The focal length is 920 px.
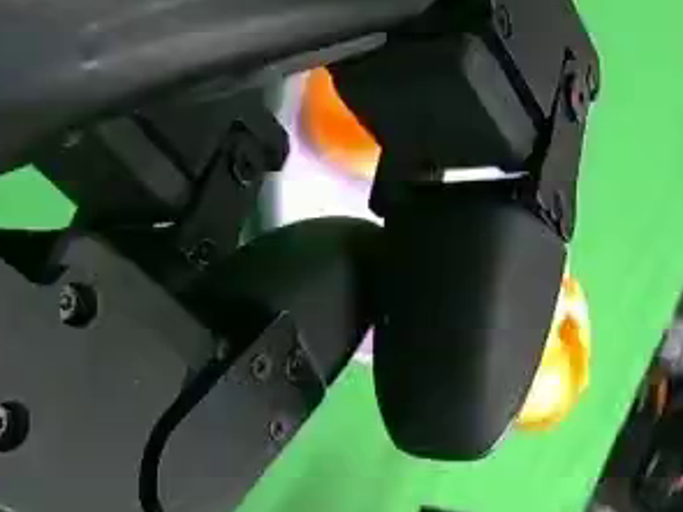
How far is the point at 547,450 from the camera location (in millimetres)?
672

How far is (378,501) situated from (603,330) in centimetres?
31.9

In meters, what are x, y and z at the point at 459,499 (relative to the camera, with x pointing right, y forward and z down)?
(0.073, 0.556, 0.150)

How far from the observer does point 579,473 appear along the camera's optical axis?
75.7 cm

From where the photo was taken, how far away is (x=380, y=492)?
46.9 cm

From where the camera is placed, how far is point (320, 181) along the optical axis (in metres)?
0.37

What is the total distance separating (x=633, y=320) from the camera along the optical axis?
779 mm

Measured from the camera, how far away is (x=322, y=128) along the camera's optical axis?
35.5cm

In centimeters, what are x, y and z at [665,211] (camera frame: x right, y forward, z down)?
(28.8, 78.5, -4.0)

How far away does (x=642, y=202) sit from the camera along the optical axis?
727 millimetres

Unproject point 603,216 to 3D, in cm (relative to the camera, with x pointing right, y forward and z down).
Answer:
(19.2, 65.3, -2.9)

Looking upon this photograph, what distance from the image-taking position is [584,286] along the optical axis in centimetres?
65.2

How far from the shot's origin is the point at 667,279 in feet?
2.78
